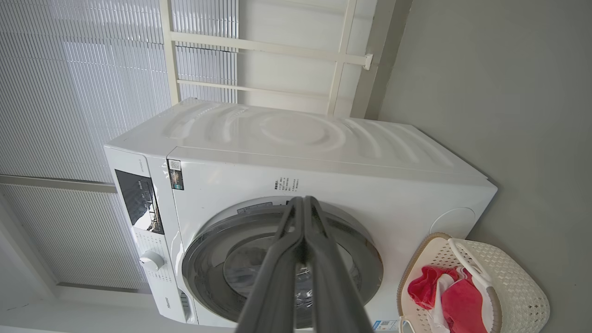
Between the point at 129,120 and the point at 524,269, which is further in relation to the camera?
the point at 129,120

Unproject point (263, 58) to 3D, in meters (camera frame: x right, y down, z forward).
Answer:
(-0.189, -0.614, 1.344)

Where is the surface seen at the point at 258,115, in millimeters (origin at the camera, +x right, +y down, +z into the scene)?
(-119, -162, 733)

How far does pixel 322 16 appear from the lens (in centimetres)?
126.5

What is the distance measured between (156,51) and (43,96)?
0.813 m

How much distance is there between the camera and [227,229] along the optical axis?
450 millimetres

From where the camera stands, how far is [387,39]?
41.86 inches

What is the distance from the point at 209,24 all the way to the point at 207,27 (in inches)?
0.81

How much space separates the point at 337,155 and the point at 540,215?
0.405 m

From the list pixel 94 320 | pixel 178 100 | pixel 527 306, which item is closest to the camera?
pixel 527 306

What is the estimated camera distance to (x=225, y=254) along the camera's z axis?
52.7 cm

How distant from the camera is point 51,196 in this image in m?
1.644

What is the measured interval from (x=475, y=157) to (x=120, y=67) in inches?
67.89

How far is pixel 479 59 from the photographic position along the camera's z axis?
609mm

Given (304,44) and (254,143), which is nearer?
(254,143)

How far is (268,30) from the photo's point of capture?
50.91 inches

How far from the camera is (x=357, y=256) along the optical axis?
19.47 inches

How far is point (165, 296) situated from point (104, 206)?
5.033ft

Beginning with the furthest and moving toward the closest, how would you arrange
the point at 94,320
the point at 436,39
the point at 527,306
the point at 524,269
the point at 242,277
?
the point at 94,320 → the point at 436,39 → the point at 242,277 → the point at 524,269 → the point at 527,306

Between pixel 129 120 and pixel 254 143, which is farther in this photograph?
pixel 129 120

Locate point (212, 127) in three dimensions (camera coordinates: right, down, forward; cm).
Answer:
(-21.0, -9.9, 58.1)

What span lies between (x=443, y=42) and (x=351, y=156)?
580 millimetres

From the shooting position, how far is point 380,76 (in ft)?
3.717
